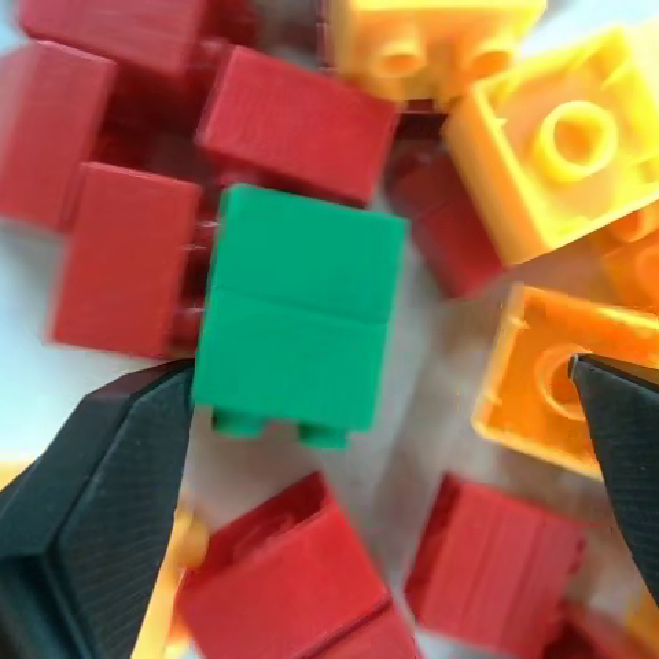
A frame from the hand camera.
In reality, the green block at pixel (290,250) is 1.8 cm wide.
The longest measurement of the green block at pixel (290,250) is around 3.0 cm.
